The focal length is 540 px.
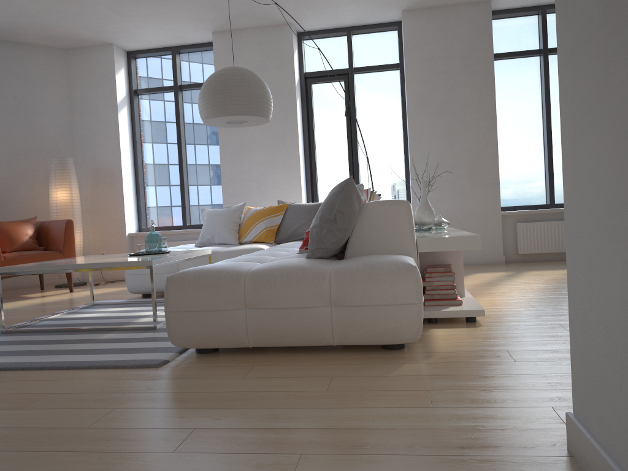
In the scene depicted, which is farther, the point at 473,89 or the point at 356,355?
the point at 473,89

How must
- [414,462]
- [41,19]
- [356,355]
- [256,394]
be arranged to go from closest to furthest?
[414,462]
[256,394]
[356,355]
[41,19]

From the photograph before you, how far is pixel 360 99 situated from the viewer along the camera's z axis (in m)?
6.88

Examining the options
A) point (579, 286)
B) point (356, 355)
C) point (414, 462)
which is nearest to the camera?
point (579, 286)

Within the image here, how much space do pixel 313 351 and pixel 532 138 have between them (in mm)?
5062

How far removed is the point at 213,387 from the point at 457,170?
4808 mm

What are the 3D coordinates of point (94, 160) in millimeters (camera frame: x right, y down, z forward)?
(-2816, -962, 6965)

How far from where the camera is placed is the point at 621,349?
1.08 metres

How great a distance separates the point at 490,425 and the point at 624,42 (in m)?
1.11

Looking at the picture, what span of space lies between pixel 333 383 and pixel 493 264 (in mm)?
4597

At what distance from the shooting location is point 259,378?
7.35ft

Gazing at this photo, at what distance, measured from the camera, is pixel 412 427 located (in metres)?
1.64

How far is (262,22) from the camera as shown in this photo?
6.45 metres

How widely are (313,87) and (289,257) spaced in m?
4.32

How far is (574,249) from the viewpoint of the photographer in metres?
1.34

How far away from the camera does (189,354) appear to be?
274cm

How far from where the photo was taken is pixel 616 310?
3.61ft

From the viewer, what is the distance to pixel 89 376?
2421 millimetres

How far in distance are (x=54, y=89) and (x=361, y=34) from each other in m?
3.94

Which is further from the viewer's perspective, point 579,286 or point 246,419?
point 246,419

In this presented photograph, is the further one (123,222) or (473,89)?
(123,222)

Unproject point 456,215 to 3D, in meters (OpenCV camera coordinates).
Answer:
(1.65, -0.23, 6.31)

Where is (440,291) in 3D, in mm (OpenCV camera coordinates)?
(767, 336, 3293)
